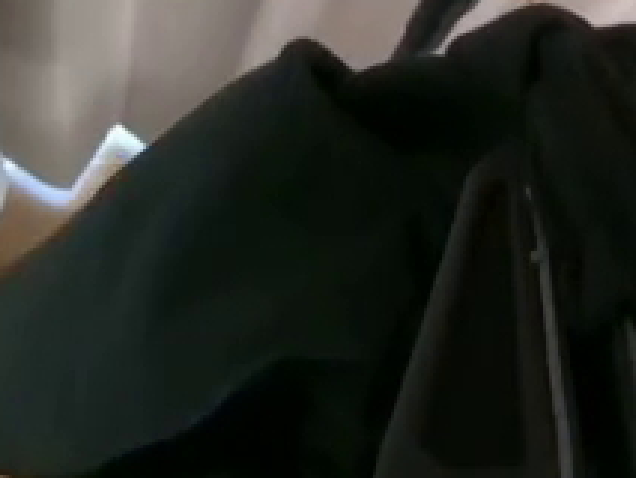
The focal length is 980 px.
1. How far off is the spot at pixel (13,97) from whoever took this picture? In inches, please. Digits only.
42.6
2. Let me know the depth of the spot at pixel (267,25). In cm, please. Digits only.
108.1
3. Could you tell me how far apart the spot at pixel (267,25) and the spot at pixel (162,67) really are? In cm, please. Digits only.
15.7
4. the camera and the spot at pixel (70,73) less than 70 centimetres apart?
no
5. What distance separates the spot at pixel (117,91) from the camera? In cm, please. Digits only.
122.4
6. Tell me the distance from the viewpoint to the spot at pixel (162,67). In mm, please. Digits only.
1172
